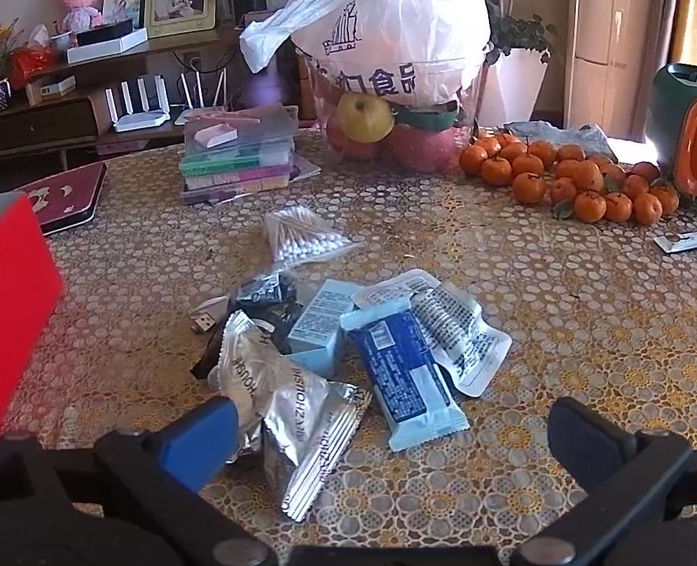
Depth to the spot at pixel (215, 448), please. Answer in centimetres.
11.9 cm
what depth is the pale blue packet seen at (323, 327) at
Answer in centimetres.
35.3 cm
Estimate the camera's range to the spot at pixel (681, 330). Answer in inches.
14.0 in
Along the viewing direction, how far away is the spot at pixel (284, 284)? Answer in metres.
0.373 m
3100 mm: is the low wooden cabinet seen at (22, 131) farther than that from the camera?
no
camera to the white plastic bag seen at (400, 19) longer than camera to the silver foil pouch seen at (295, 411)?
yes
